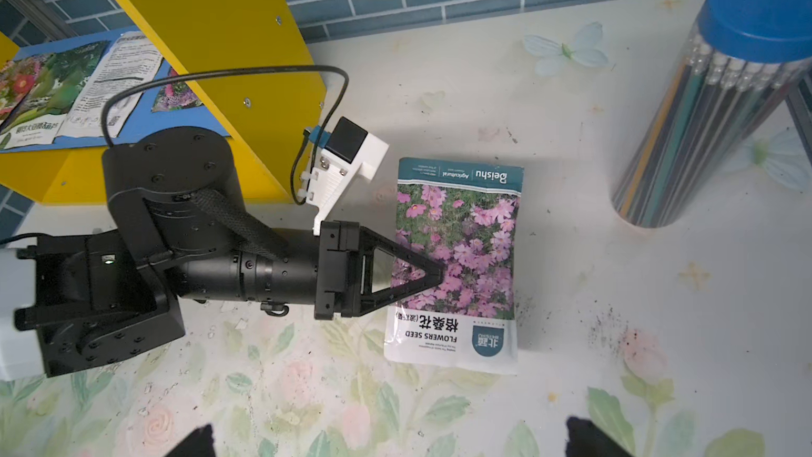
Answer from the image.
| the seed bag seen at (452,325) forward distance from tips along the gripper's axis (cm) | 17.1 |
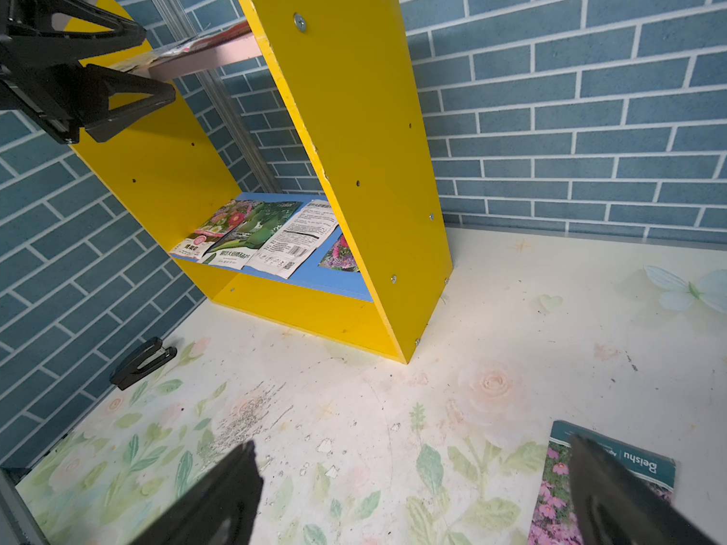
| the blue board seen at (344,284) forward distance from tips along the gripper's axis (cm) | 31.5 |
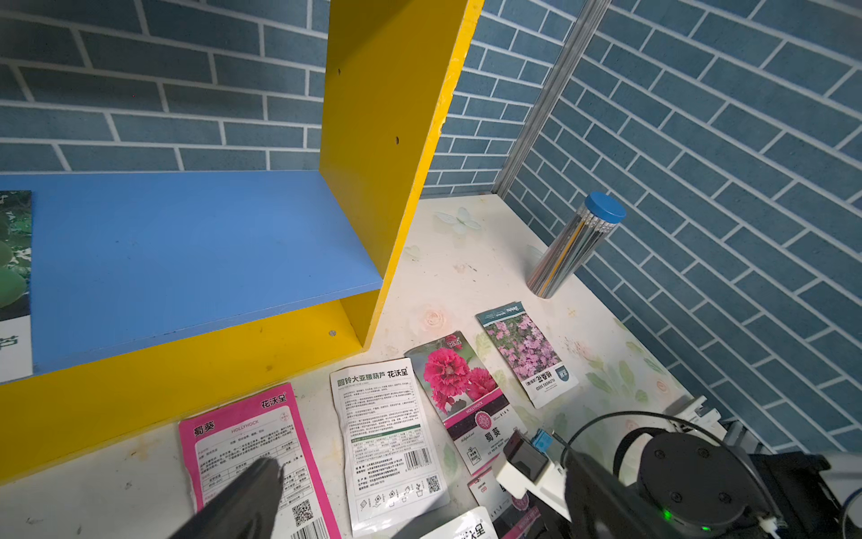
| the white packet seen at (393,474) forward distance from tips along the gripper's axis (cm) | 15.5 |
